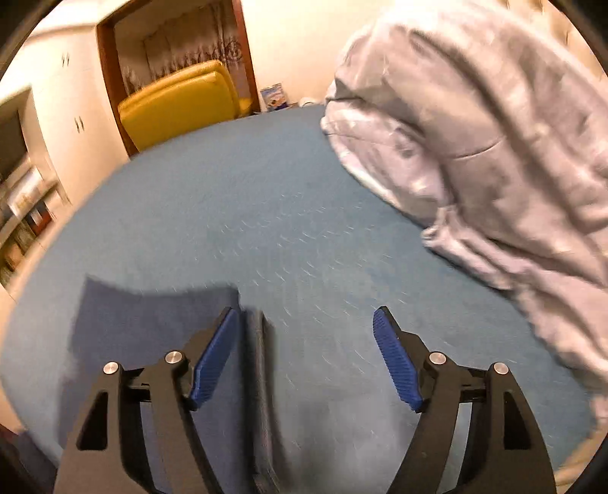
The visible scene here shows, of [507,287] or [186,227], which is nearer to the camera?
[507,287]

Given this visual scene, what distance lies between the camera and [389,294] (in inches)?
10.24

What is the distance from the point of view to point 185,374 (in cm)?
6.4

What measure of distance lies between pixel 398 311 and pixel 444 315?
5.7 centimetres

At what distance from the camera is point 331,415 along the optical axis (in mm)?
171

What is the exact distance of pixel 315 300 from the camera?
0.265 m

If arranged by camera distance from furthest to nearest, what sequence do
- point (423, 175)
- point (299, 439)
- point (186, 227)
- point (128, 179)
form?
1. point (128, 179)
2. point (186, 227)
3. point (423, 175)
4. point (299, 439)

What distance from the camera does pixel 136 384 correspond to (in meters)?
0.057

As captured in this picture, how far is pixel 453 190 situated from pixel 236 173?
0.502 meters

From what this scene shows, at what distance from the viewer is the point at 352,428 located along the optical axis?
15.9 centimetres

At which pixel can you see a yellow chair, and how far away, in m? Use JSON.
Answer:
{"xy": [179, 103], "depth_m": 1.132}

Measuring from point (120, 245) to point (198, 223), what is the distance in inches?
8.49

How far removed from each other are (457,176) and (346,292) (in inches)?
8.44

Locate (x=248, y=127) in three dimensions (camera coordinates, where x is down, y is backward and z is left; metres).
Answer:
(-0.614, -1.024, 0.289)

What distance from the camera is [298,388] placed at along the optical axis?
0.635ft

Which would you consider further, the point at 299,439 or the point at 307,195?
the point at 307,195

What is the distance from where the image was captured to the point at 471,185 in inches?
9.42

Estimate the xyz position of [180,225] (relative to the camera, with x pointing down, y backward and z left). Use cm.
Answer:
(-5.1, -41.9, 25.2)
